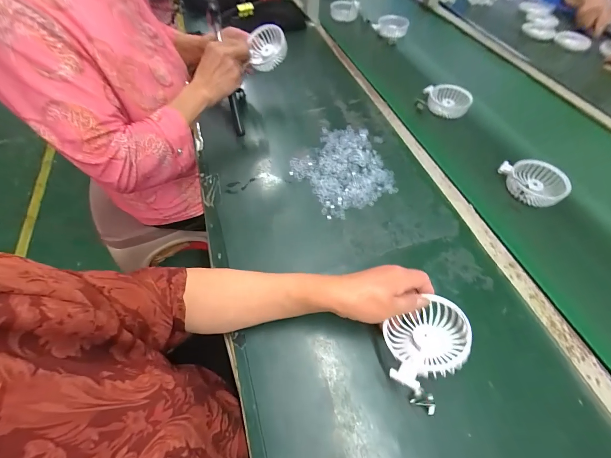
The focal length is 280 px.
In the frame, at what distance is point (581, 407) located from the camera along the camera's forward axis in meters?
0.316

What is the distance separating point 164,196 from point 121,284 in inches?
14.57

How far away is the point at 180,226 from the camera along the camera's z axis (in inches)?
27.75

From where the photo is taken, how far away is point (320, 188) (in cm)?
49.6

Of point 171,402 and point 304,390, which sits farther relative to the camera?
point 304,390

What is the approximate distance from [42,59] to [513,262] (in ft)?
2.276

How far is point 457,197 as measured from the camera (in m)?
0.490

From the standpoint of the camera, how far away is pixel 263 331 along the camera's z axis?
14.75 inches

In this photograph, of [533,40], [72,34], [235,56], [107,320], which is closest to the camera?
[107,320]

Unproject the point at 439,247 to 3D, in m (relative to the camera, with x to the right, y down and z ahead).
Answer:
(0.210, 0.029, 0.435)

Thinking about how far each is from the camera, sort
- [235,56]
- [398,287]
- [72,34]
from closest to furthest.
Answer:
1. [398,287]
2. [72,34]
3. [235,56]

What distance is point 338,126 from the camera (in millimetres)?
598

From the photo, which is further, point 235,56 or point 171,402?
point 235,56

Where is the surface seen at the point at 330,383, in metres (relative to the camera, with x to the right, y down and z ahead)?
(0.030, 0.190, 0.341)

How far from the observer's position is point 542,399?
32.6cm

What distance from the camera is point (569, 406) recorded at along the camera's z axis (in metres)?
0.319

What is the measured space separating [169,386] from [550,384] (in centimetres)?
42.9

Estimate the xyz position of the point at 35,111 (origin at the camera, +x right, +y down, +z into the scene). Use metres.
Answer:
(-0.359, -0.157, 0.369)

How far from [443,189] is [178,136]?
47.9 cm

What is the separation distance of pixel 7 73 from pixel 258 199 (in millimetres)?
352

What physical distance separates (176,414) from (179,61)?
62.5 cm

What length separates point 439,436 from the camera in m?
0.311

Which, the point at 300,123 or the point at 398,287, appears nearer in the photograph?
the point at 398,287
